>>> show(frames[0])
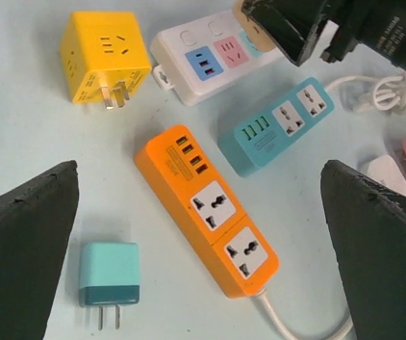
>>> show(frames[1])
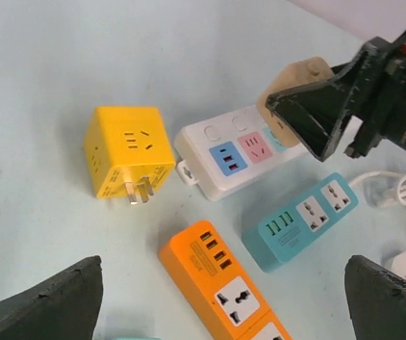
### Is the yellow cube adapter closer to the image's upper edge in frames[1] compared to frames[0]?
no

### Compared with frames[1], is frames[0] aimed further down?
yes

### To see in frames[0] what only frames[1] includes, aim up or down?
up

